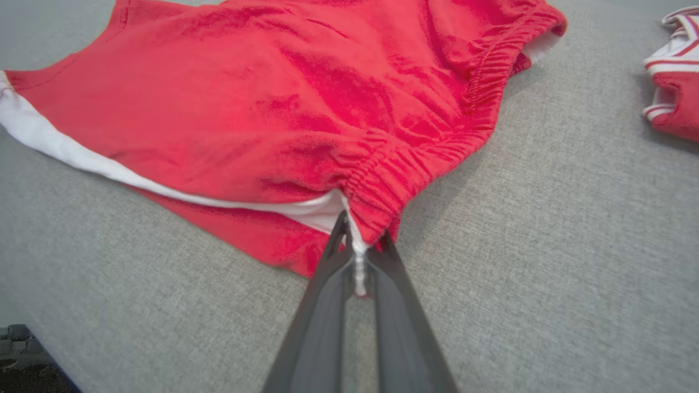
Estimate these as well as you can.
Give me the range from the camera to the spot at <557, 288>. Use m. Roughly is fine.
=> 0.10 metres
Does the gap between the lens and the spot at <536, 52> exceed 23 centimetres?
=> no
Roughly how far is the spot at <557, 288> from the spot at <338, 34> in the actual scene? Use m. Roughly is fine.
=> 0.17 metres
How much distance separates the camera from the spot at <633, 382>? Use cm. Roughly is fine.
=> 9 centimetres
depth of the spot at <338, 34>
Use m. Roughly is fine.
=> 0.17 metres
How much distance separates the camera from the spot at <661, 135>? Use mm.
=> 137 millimetres
